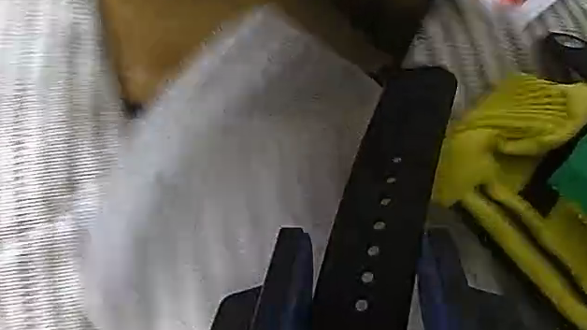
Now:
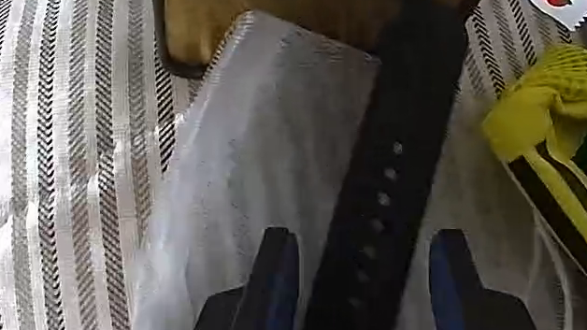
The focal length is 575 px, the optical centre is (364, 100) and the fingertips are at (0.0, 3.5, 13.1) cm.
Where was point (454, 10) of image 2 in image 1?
[388, 50]
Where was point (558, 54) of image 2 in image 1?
[509, 84]
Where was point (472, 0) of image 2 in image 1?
[405, 40]
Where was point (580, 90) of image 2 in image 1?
[522, 127]
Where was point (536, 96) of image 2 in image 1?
[476, 139]
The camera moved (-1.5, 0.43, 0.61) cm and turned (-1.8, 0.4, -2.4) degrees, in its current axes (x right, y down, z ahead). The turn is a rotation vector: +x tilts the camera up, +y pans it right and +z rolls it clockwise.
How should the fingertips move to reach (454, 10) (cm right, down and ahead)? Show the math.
Match in image 1: (388, 50)
Lens distortion: small
With the camera's turn undone = (388, 50) rotated by (1.8, -0.4, 2.4) degrees = (387, 33)
Shift in x = 387 - 454 = -67 px
Pixels from centre = 387 - 364 = 23 px
Depth = (focal length * move right - pixels from centre * move ahead) / shift = (575 * (-1.5) - 23 * 0.61) / (-67) = (-862.5 - 14.03) / (-67) = -876.53 / (-67) = 13.1 cm
Right of the camera = (x - centre x) * depth / focal length = (454 - 364) * 13.1 / 575 = 2.1 cm
Down from the camera = (y - centre y) * depth / focal length = (10 - 100) * 13.1 / 575 = -2.1 cm
From the fingertips = (right, down, depth) - fingertips = (2.1, -2.1, 13.1) - (0.0, 3.5, 13.1) = (2.1, -5.6, 0.0) cm
Between the fingers? no
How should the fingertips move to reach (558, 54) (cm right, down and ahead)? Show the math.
Match in image 1: (509, 84)
Lens distortion: too large to triangulate
Depth by eye ≈ 16.3 cm
Right of the camera ≈ 5.8 cm
Down from the camera ≈ -1.4 cm
From the fingertips = (right, down, depth) - fingertips = (5.8, -1.4, 16.3) - (0.0, 3.5, 13.1) = (5.8, -4.9, 3.2) cm
Between the fingers? no
